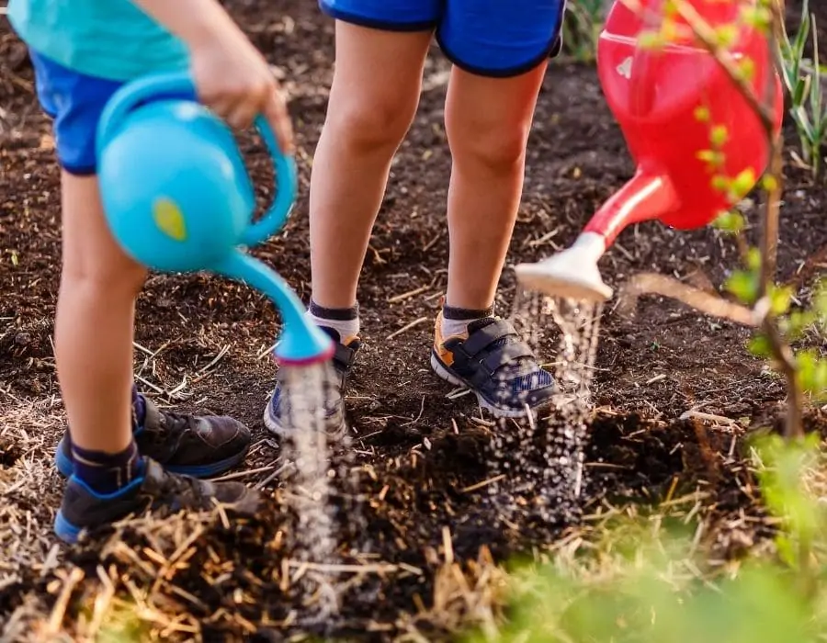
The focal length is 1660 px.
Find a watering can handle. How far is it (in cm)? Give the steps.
Location: (189, 91)
Edges: (121, 87), (292, 203)
Span in pixels = sqrt((292 - 121)^2 + (203 - 87)^2) = 207 px
Physical span: about 17.0 cm
Depth = focal length * physical span / span in pixels = 1660 * 17.0 / 207 = 136.3 cm
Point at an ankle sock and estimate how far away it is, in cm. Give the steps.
Location: (107, 468)
Edges: (74, 468), (142, 468)
Span in pixels = 142 - 74 = 68 px
Physical span: about 6.4 cm
Depth = focal length * physical span / span in pixels = 1660 * 6.4 / 68 = 156.2 cm
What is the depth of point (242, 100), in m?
1.364
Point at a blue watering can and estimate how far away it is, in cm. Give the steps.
Location: (196, 197)
Edges: (116, 93), (322, 360)
Span in pixels = sqrt((322 - 116)^2 + (360 - 93)^2) = 337 px
Physical span: about 27.4 cm
Depth = focal length * physical span / span in pixels = 1660 * 27.4 / 337 = 135.0 cm
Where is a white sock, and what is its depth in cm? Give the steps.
Location: (336, 319)
Edges: (308, 310), (358, 326)
Span in pixels = sqrt((358 - 308)^2 + (326 - 310)^2) = 52 px
Physical span: about 6.0 cm
Depth = focal length * physical span / span in pixels = 1660 * 6.0 / 52 = 191.5 cm
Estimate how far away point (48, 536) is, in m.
1.610
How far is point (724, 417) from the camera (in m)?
1.780
